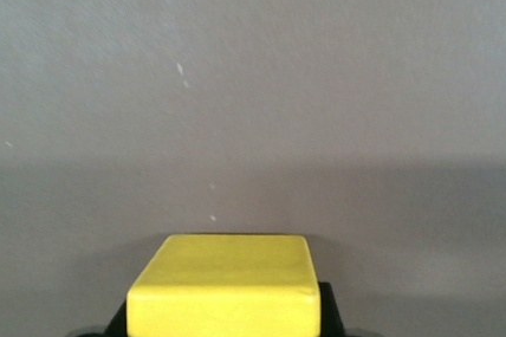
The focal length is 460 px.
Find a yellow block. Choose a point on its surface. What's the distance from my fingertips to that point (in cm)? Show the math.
Where the fingertips would meet: at (236, 308), depth: about 16.4 cm
Yellow block: at (225, 308), depth: about 11.7 cm
Forward = object depth - fingertip depth = 11.7 - 16.4 = -4.7 cm
Right of the fingertips: about 0.0 cm
Down from the fingertips: about -1.7 cm
Straight-line distance = sqrt(forward^2 + right^2 + down^2) = sqrt((-4.7)^2 + 0.0^2 + (-1.7)^2) = 5.0 cm
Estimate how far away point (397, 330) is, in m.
0.17
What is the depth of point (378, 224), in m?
0.17
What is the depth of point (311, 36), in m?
0.16
